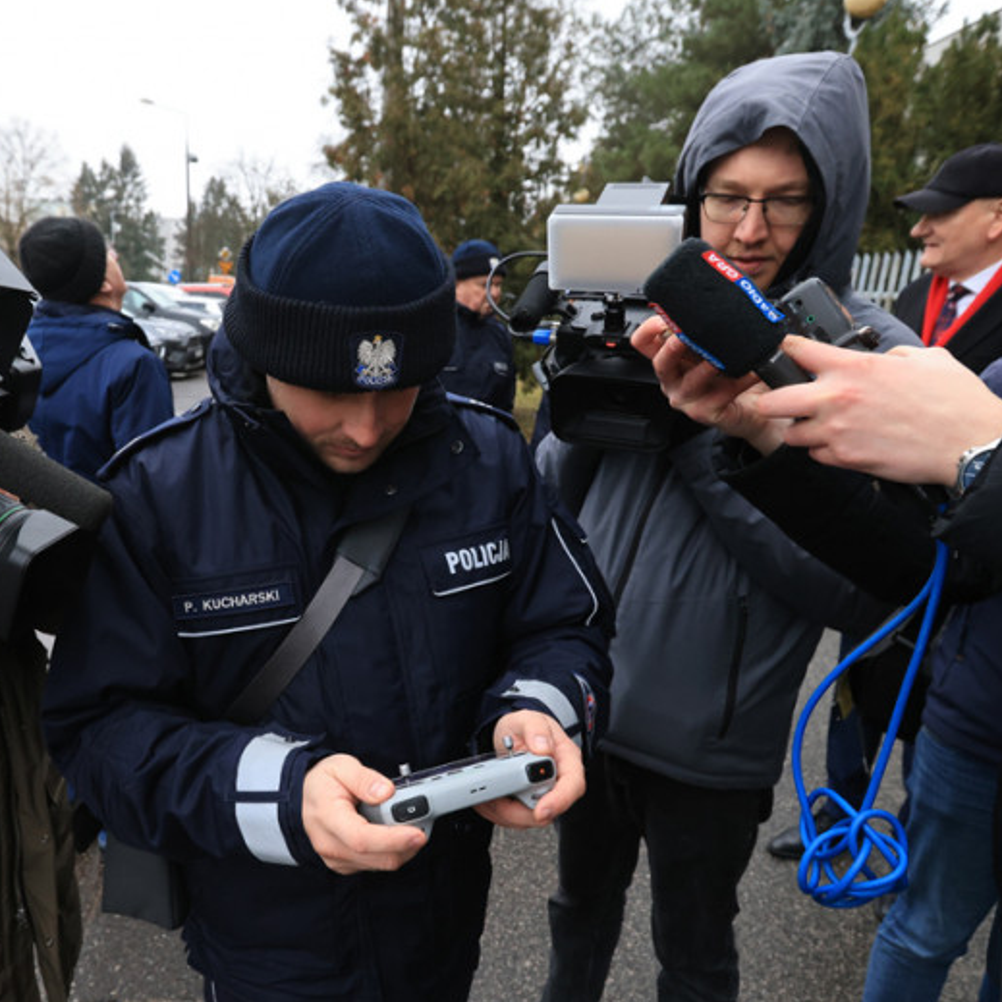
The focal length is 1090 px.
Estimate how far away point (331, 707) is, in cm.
103.1
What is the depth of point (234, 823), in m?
0.92
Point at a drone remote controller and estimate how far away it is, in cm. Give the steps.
Location: (462, 788)
Opposite edges: (363, 813), (555, 765)
Span in the image = √((555 − 363)² + (813 − 765)²) = 198 px
Actual span ≈ 16.0 cm
Distance = focal length × actual span ÷ span in the image = 1090 × 16.0 ÷ 198 = 88.1 cm
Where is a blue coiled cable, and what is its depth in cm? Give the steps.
Location: (865, 821)
Opposite edges: (835, 908), (937, 545)
Span in the image = √((937 − 835)² + (908 − 545)²) = 377 px
Actual span ≈ 42.7 cm
Distance = focal length × actual span ÷ span in the image = 1090 × 42.7 ÷ 377 = 123.5 cm
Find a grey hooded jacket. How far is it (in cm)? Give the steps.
Location: (692, 524)
Opposite edges: (680, 779), (804, 55)
Span in the image = √((804 − 680)² + (779 − 55)²) = 735 px
Actual span ≈ 86.2 cm
Distance = focal length × actual span ÷ span in the image = 1090 × 86.2 ÷ 735 = 127.8 cm
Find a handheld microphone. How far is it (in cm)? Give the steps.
Location: (723, 315)
Opposite edges: (663, 259), (796, 383)
Span in the image = √((796 − 663)² + (383 − 259)²) = 182 px
Actual span ≈ 14.2 cm
Distance = focal length × actual span ÷ span in the image = 1090 × 14.2 ÷ 182 = 85.0 cm
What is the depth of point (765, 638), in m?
1.27
